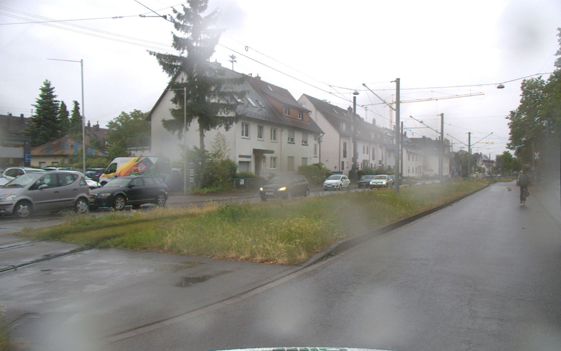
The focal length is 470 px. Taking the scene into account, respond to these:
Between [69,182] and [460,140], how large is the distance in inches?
2384

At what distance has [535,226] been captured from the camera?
14679 mm

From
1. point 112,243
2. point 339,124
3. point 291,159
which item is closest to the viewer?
point 112,243

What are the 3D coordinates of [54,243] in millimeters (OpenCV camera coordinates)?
(-4760, 1388, 9721)

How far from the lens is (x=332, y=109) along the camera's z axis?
77.2 meters

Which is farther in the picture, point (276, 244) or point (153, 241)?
point (153, 241)

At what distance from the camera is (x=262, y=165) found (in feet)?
155

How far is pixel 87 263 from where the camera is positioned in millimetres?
7625

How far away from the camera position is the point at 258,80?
55852 mm

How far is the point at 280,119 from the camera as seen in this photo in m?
50.3

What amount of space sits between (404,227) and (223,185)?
23.8 metres

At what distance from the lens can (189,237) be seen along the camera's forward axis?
29.1 ft

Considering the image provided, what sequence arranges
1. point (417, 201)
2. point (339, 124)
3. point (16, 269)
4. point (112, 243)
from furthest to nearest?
point (339, 124) → point (417, 201) → point (112, 243) → point (16, 269)

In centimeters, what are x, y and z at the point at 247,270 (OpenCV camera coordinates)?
(-57, 143, 727)

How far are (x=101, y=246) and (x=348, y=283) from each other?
5.22 m

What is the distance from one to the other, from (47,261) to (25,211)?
9.90 metres

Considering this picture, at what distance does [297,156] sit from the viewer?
5464 cm

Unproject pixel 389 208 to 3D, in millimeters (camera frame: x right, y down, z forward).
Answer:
(3318, 1086, 15060)

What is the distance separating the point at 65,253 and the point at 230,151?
34.3 meters

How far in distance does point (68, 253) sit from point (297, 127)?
46.6m

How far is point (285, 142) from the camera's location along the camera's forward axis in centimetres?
5192

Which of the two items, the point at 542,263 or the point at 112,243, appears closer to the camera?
the point at 542,263
